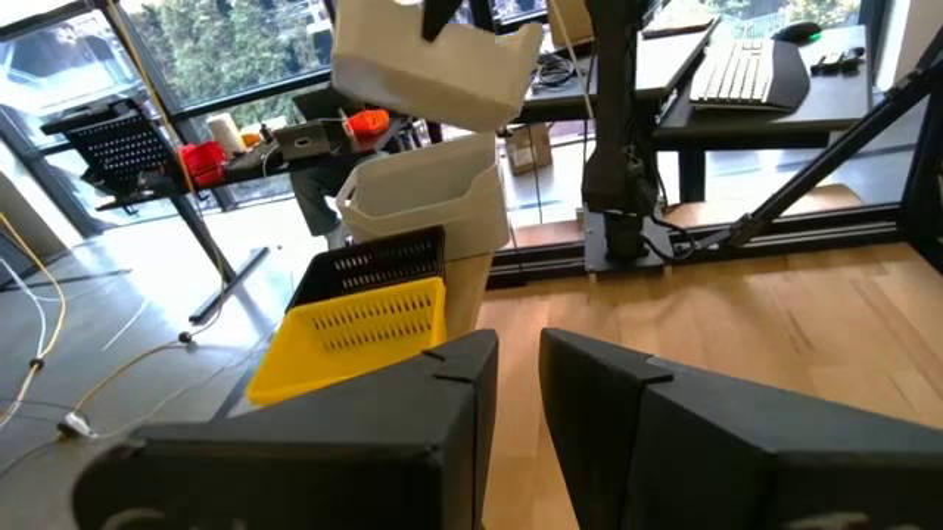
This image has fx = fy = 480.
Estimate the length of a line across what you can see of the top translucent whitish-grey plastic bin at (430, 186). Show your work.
Physical span ≈ 18.3 cm
Edges: (344, 221), (502, 189)
Apparent span = √((502 - 344)² + (221 - 189)²) = 161 px
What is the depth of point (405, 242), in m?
0.510
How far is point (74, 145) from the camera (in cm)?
212.5
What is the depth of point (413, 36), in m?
0.411
